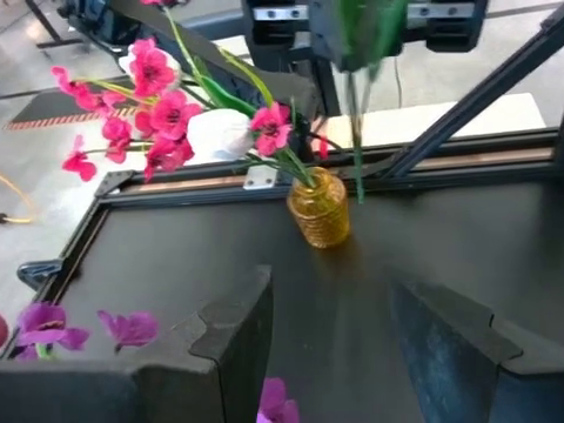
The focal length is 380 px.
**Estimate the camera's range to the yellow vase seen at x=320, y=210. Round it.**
46 centimetres

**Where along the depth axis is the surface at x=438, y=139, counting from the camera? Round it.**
47 centimetres

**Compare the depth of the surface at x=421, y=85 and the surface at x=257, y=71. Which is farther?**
the surface at x=421, y=85

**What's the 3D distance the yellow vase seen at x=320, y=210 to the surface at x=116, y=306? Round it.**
33 centimetres

